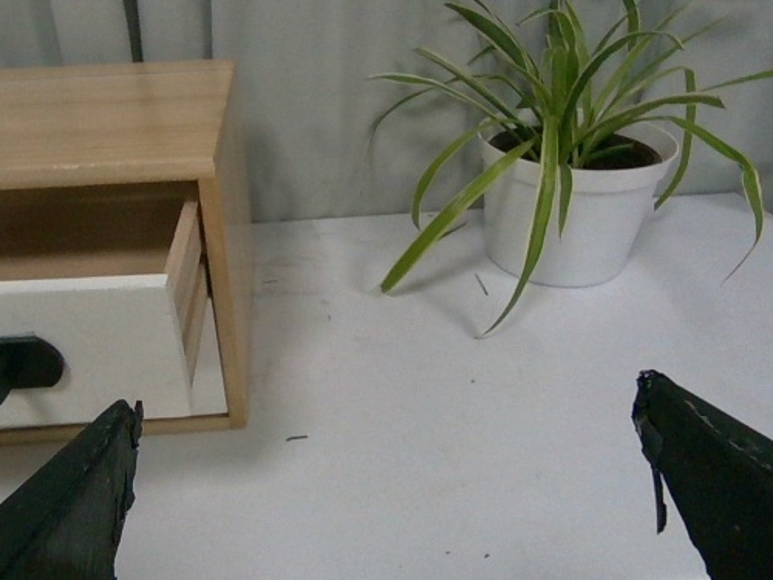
(1) The gripper tips — how far from the drawer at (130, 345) (centimeters)?
Solution: 19.5
